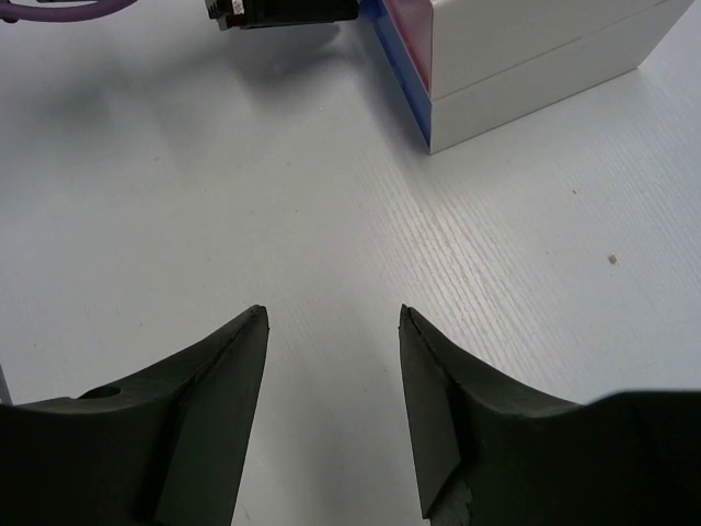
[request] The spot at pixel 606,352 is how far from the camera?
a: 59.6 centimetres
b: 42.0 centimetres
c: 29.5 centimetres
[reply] c
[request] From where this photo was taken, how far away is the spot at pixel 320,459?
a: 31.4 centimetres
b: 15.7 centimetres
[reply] a
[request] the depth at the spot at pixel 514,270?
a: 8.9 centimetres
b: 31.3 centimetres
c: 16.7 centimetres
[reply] b
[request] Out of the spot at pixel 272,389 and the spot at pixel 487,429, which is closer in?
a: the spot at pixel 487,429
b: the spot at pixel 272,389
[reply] a
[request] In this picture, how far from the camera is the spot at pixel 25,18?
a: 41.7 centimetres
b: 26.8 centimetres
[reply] b
